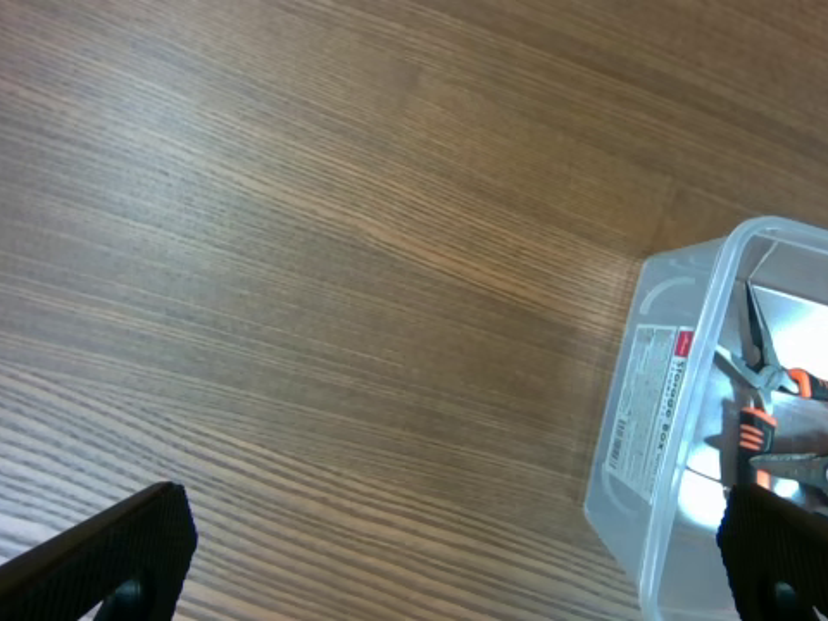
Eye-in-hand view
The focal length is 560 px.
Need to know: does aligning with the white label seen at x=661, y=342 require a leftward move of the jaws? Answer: No
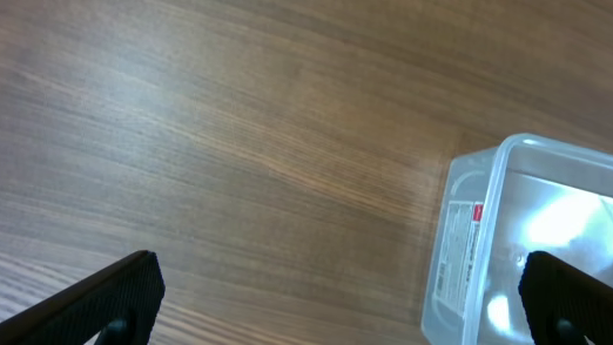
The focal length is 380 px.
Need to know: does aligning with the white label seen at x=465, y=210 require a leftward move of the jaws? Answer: No
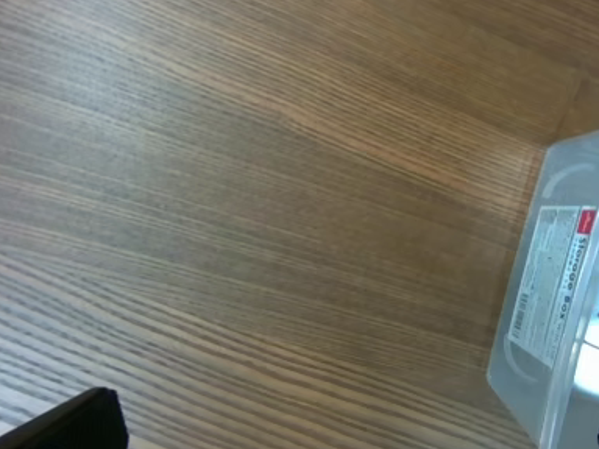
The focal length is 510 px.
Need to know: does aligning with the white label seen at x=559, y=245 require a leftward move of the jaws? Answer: No
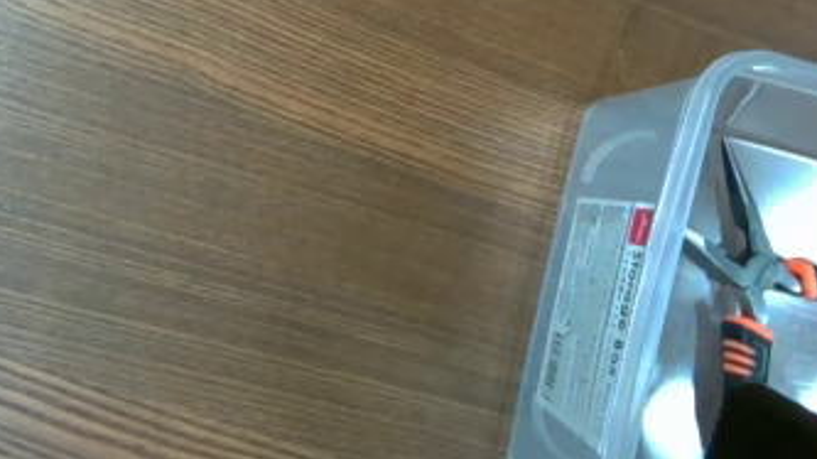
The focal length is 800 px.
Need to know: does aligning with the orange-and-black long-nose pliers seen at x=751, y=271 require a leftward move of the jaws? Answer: No
